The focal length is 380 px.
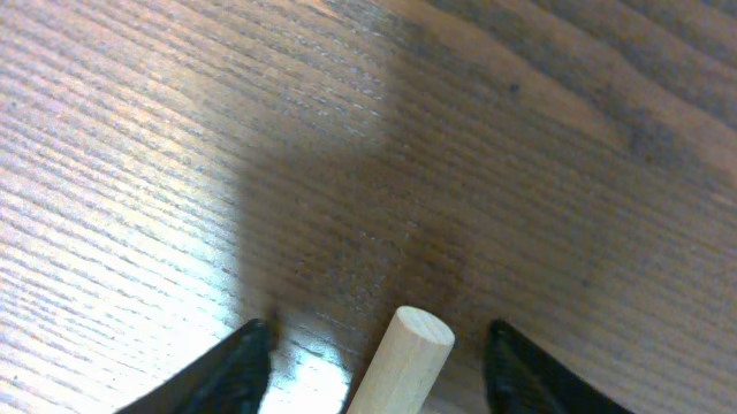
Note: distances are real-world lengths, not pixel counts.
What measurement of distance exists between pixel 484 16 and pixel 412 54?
19mm

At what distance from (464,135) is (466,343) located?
5.4 cm

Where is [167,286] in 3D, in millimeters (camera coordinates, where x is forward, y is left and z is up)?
(97, 53, -21)

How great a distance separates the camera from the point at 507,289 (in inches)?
3.77

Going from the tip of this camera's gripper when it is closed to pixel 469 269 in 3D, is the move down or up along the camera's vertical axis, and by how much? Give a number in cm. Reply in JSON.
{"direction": "up", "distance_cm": 1.8}

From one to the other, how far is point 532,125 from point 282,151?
6.1 cm

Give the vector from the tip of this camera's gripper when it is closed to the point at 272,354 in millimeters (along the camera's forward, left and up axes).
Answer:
(4, 25, -5)

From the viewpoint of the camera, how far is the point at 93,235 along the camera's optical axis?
0.312 feet

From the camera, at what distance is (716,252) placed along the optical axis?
9.3 cm

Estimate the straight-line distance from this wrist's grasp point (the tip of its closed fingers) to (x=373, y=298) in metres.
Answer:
0.011

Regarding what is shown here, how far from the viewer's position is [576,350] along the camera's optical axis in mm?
98

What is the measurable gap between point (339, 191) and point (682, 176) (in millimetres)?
84

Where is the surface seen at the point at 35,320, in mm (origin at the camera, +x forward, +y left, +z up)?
(99, 90, -30)

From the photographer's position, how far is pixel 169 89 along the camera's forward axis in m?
0.090

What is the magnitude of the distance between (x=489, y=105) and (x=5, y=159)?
0.396 feet

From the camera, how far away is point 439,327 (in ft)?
0.285

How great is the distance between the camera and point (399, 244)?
94 mm

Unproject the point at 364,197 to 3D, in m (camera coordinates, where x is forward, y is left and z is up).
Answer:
(0.093, 0.002, 0.003)

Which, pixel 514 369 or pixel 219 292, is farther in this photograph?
pixel 219 292

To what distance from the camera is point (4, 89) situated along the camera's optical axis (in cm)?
9.0

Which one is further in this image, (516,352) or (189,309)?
(189,309)

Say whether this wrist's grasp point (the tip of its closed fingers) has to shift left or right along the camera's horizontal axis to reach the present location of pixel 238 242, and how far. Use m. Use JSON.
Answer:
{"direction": "left", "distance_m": 0.033}

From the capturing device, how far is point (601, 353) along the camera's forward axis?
0.098 meters

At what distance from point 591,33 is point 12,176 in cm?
14.6
